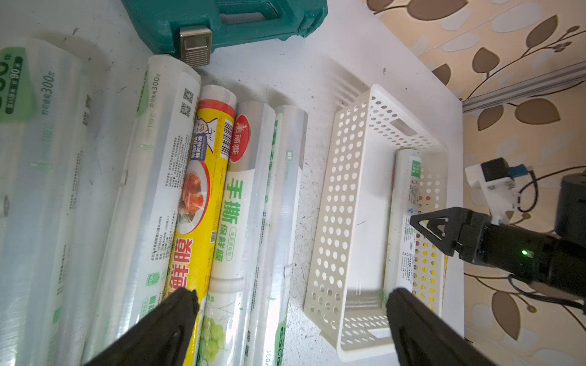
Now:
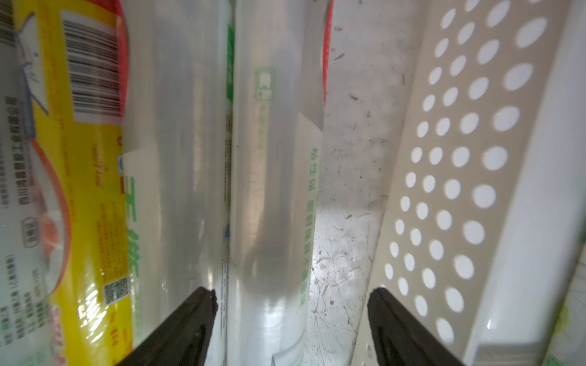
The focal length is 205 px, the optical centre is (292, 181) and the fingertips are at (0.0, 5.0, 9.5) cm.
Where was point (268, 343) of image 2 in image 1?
[282, 261]
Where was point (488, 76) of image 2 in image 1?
[351, 153]
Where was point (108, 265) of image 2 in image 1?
[215, 222]
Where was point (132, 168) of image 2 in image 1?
[243, 177]
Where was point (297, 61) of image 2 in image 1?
[298, 149]
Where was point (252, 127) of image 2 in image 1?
[283, 168]
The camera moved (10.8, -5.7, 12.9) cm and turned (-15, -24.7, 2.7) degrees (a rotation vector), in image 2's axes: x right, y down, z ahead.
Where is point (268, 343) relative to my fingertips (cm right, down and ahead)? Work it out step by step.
In image 1: (282, 261)
Lens distortion: small
With the camera's turn undone = (282, 261) rotated by (15, 24.7, -2.7) degrees = (375, 205)
Parallax in y = 205 - 343 = -138 px
Pixels from centre = 205 - 181 = 24 px
Depth = (focal length × move down - pixels from centre × move ahead) / parallax = (205 × (-5.7) - 24 × 12.9) / (-138) = (-1168.5 - 309.6) / (-138) = -1478.1 / (-138) = 10.7 cm
Right of the camera ≈ -1.3 cm
Down from the camera ≈ 8.0 cm
From the fingertips = (right, down, depth) - fingertips = (-1.3, 8.0, 10.7) - (0.0, 5.0, 9.5) = (-1.3, 3.0, 1.2) cm
If I closed now, would that point be between the fingertips? no
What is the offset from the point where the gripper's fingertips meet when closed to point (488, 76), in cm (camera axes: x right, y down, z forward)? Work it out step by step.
In image 1: (351, 153)
Lens distortion: small, but non-square pixels can throw off triangulation
Depth ≈ 8.3 cm
Right of the camera ≈ 8.0 cm
Down from the camera ≈ -4.0 cm
From the fingertips = (right, down, depth) - fingertips = (8.0, -4.0, 8.3) - (0.0, 5.0, 9.5) = (8.0, -9.0, -1.2) cm
If I closed now, would that point be between the fingertips? no
